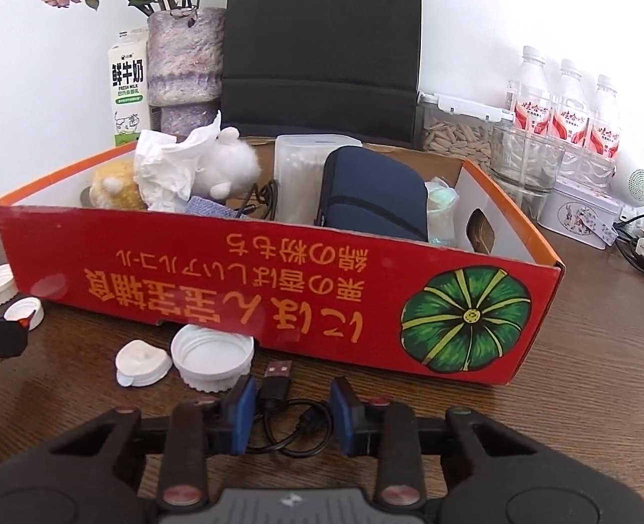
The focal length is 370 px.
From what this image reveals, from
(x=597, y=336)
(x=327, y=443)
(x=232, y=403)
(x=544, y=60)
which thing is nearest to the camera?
(x=232, y=403)

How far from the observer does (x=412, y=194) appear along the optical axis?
23.6cm

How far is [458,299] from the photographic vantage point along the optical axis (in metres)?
0.149

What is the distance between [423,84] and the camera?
1.600 ft

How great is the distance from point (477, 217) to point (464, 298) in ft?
0.466

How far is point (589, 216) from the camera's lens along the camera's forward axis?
0.368m

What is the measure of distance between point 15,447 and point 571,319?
36.6 centimetres

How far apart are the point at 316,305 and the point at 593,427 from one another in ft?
0.564

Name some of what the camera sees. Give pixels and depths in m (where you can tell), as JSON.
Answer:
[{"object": "red cardboard box", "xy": [242, 282], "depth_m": 0.162}, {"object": "navy pouch", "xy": [373, 197], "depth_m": 0.214}, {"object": "black USB cable", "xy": [274, 389]}]

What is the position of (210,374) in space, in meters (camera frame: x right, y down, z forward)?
(-0.050, 0.051, 0.157)

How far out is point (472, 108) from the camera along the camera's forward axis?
1.259 ft

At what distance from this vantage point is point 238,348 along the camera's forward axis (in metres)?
0.173

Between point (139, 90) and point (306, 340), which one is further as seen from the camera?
point (139, 90)

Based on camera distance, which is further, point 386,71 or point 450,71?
point 450,71

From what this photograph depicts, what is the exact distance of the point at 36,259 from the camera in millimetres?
182

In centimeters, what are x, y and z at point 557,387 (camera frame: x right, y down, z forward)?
(14.1, 7.0, 17.9)

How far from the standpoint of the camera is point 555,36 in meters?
0.388

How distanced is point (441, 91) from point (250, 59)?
270 mm
